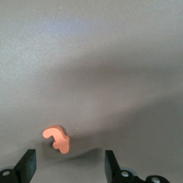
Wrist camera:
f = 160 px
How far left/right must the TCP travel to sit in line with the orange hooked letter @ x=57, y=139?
0.5 in to the left
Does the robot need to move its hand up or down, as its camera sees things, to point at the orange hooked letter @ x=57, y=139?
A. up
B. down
A. up
